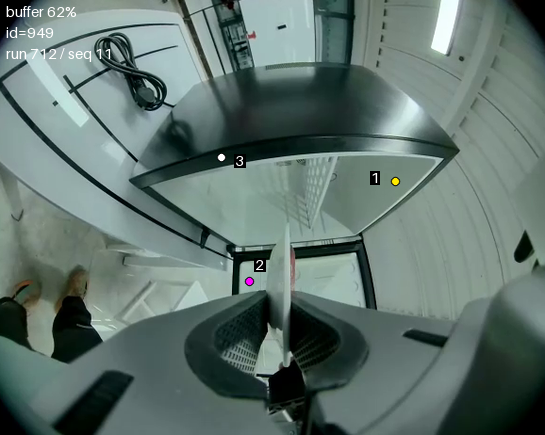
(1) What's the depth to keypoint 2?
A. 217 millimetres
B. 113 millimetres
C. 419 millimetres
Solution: C. 419 millimetres
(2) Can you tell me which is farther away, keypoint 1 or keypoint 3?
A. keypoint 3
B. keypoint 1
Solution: B. keypoint 1
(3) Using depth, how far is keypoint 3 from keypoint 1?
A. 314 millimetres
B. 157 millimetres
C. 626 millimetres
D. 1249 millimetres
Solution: A. 314 millimetres
